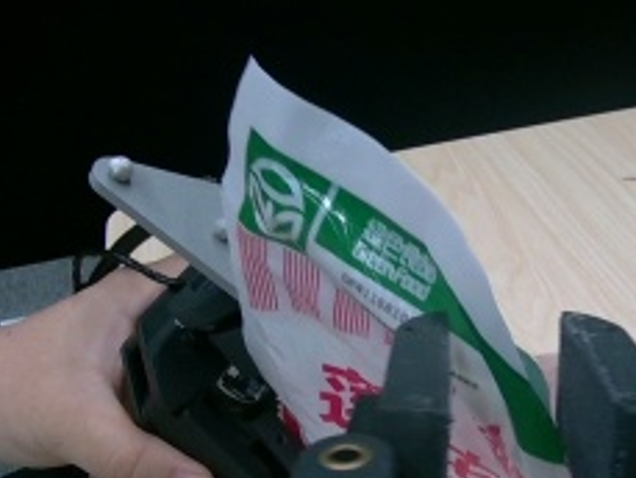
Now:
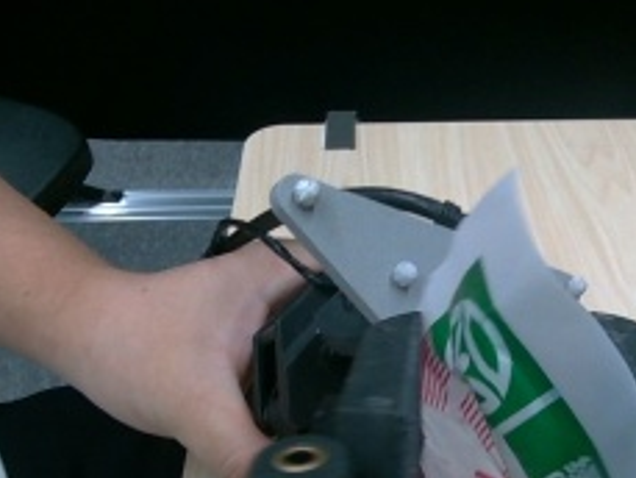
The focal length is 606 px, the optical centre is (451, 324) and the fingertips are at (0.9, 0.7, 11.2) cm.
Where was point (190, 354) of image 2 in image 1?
[62, 375]
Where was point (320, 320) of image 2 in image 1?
[175, 309]
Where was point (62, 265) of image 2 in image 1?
out of view
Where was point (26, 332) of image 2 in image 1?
out of view
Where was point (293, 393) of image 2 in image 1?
[160, 380]
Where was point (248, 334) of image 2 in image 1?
[117, 348]
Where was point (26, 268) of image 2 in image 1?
out of view
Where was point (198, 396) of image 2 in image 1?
[74, 409]
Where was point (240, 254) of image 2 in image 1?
[101, 284]
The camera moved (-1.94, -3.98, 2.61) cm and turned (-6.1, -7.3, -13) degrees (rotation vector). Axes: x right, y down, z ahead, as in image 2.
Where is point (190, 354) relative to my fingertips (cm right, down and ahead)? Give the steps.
In image 1: (62, 375)
Lens distortion: small
Corrected for the turn = (62, 375) rotated by (6.1, 7.3, 13) degrees = (167, 235)
Disparity in y = 235 - 354 = -119 px
Pixels from centre = 235 - 324 = -89 px
Depth = (focal length * move down - pixels from centre * move ahead) / disparity = (606 * (-3.98) - (-89) * 2.61) / (-119) = (-2411.88 - (-232.29)) / (-119) = -2179.59 / (-119) = 18.3 cm
Right of the camera = (x - centre x) * depth / focal length = (190 - 451) * 18.3 / 606 = -7.9 cm
Down from the camera = (y - centre y) * depth / focal length = (354 - 324) * 18.3 / 606 = 0.9 cm
Offset = (right, down, depth) - fingertips = (-7.9, 0.9, 18.3) - (0.9, 0.7, 11.2) = (-8.8, 0.2, 7.1) cm
Between the fingers? no
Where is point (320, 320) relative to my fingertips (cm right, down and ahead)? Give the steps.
In image 1: (175, 309)
Lens distortion: small
Corrected for the turn = (175, 309) rotated by (6.1, 7.3, 13) degrees = (277, 195)
Disparity in y = 195 - 320 = -125 px
Pixels from centre = 195 - 324 = -129 px
Depth = (focal length * move down - pixels from centre * move ahead) / disparity = (606 * (-3.98) - (-129) * 2.61) / (-125) = (-2411.88 - (-336.69)) / (-125) = -2075.19 / (-125) = 16.6 cm
Right of the camera = (x - centre x) * depth / focal length = (320 - 451) * 16.6 / 606 = -3.6 cm
Down from the camera = (y - centre y) * depth / focal length = (320 - 324) * 16.6 / 606 = -0.1 cm
Offset = (right, down, depth) - fingertips = (-3.6, -0.1, 16.6) - (0.9, 0.7, 11.2) = (-4.5, -0.8, 5.4) cm
Between the fingers? no
